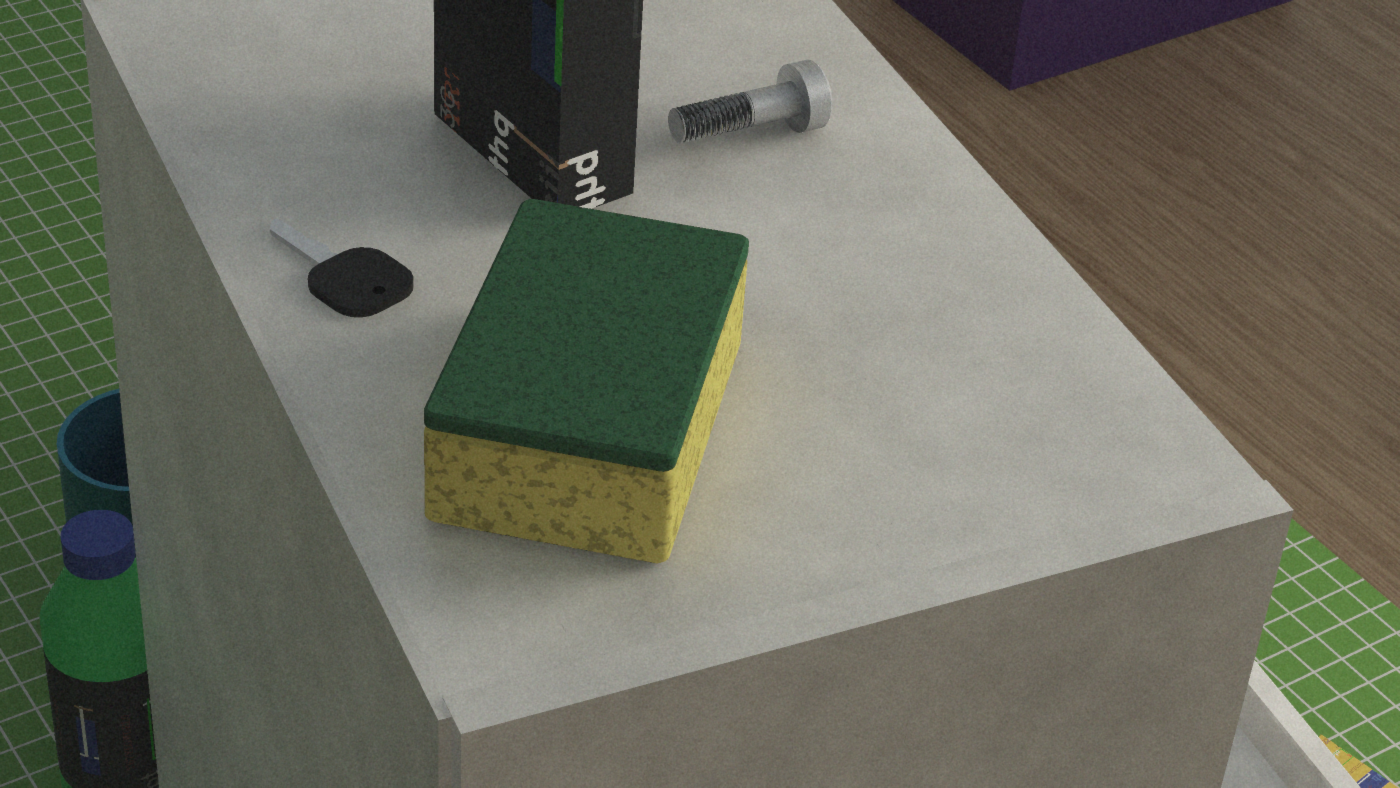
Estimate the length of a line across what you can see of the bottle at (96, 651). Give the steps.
Real span ≈ 4.5 cm
Edge pixels: (44, 657), (144, 647)
Apparent span = sqrt((144 - 44)^2 + (657 - 647)^2) = 100 px
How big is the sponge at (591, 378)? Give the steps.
Real span ≈ 7.8 cm
Edge pixels: (450, 352), (720, 402)
Apparent span = sqrt((720 - 450)^2 + (402 - 352)^2) = 275 px
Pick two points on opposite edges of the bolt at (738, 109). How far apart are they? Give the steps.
Real span ≈ 5.5 cm
Edge pixels: (669, 125), (830, 90)
Apparent span = sqrt((830 - 669)^2 + (125 - 90)^2) = 165 px
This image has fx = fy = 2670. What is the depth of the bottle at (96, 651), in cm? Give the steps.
Depth = focal length * real span / apparent span = 2670 * 4.5 / 100 = 120.2 cm
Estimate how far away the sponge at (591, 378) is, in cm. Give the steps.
Depth = focal length * real span / apparent span = 2670 * 7.8 / 275 = 75.7 cm
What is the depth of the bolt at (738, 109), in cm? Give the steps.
Depth = focal length * real span / apparent span = 2670 * 5.5 / 165 = 89.0 cm
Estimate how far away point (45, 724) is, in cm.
123.6
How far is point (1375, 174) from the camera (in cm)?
299.4
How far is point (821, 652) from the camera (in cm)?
69.2
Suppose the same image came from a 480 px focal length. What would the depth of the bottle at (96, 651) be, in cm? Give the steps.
Depth = focal length * real span / apparent span = 480 * 4.5 / 100 = 21.6 cm
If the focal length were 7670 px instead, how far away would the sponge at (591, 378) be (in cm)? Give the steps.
Depth = focal length * real span / apparent span = 7670 * 7.8 / 275 = 217.5 cm
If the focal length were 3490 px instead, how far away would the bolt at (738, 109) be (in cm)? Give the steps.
Depth = focal length * real span / apparent span = 3490 * 5.5 / 165 = 116.3 cm
